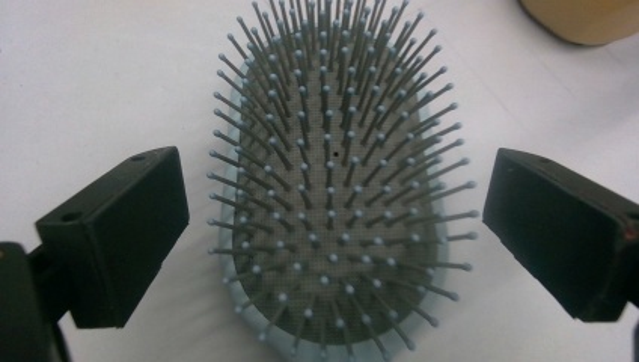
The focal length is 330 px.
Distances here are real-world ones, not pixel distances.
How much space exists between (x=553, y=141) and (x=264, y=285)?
0.423 ft

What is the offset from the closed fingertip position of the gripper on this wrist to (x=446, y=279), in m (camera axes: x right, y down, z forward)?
(0.040, 0.039, 0.006)

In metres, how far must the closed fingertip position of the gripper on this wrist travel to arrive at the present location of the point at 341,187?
0.021

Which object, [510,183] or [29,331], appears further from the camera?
[510,183]

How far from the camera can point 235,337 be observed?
10.6cm

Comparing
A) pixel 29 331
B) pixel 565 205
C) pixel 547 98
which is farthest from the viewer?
pixel 547 98

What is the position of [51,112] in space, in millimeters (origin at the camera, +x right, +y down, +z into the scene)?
(-106, -27, 129)

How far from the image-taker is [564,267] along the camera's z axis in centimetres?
6.9

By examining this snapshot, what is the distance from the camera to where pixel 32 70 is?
0.134 m

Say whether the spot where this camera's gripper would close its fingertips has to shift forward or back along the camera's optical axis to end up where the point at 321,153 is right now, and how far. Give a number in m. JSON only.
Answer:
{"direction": "back", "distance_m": 0.018}

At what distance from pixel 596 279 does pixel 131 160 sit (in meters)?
0.104

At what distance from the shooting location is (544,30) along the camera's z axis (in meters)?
0.151

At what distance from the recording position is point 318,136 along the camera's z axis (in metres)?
0.091

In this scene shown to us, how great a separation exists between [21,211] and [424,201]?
13.7 centimetres

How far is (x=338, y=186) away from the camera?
0.088 meters

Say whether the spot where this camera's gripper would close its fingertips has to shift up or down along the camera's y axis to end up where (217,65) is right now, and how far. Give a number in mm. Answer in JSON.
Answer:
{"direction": "up", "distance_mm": 45}

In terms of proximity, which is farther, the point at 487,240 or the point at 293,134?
the point at 487,240

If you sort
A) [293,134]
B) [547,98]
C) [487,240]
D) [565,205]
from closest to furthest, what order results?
[565,205] → [293,134] → [487,240] → [547,98]

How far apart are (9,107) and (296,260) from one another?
0.135 meters

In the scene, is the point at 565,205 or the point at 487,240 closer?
the point at 565,205

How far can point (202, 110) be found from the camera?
131mm

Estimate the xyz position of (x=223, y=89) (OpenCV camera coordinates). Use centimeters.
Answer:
(-4.0, -3.8, 13.5)

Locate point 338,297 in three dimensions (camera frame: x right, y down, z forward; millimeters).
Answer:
(4, 28, 80)

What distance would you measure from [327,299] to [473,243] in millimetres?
67

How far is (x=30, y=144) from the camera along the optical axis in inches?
4.88

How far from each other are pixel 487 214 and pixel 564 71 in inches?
3.83

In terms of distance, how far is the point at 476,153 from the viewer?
130 mm
